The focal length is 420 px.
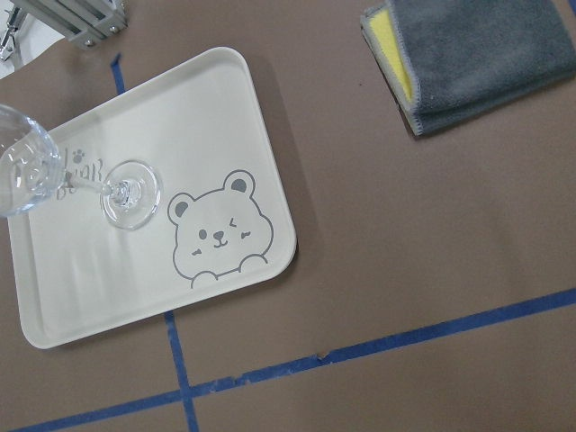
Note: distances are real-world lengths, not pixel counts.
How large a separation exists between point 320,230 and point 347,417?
0.481ft

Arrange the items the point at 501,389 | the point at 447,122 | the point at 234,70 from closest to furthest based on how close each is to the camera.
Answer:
the point at 501,389 → the point at 447,122 → the point at 234,70

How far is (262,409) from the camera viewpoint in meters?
0.344

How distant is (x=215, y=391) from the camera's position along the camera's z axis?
1.180ft

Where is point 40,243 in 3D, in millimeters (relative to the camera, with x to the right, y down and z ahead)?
(-266, 31, 445)

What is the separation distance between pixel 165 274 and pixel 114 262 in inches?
2.37

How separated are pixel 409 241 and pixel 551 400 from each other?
0.141 metres

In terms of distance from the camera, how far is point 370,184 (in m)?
0.340

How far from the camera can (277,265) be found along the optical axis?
0.351m

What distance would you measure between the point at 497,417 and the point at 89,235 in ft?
1.290

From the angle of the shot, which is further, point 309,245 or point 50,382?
point 50,382

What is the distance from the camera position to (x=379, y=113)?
34.5 centimetres

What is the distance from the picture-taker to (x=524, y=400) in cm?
28.5

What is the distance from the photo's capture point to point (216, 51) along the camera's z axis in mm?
395

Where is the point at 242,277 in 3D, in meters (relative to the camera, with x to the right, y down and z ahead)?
(-0.041, 0.055, 0.363)

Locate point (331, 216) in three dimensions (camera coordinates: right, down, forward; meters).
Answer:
(0.035, 0.001, 0.347)

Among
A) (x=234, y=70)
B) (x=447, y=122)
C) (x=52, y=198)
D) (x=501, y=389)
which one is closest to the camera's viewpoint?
(x=501, y=389)

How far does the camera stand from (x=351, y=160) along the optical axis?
34.7 centimetres

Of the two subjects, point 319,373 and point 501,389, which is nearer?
point 501,389

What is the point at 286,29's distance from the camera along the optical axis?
15.13 inches

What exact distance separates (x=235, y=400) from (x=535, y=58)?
1.156ft

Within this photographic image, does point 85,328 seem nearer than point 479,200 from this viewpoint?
No

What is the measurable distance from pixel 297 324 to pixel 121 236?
19.8 cm
